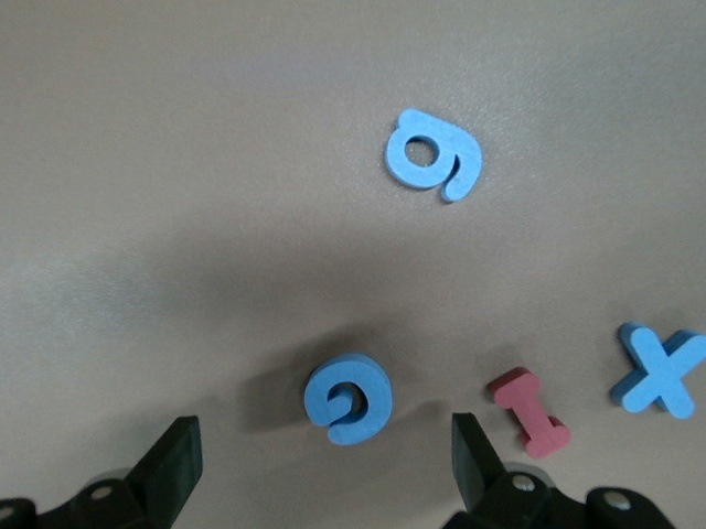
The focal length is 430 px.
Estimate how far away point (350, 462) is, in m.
0.166
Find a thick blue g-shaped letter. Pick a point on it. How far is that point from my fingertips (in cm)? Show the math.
Where the fingertips would meet: at (327, 421), depth ~ 16.4 cm
Thick blue g-shaped letter: at (457, 165), depth ~ 14.7 cm
Forward = object depth - fingertip depth = 14.7 - 16.4 = -1.7 cm
Right of the fingertips ~ 4.6 cm
Down from the fingertips ~ -9.4 cm
Total distance = sqrt(forward**2 + right**2 + down**2) = sqrt((-1.7)**2 + 4.6**2 + (-9.4)**2) = 10.6 cm
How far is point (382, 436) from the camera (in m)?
0.164
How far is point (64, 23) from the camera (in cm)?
15.0
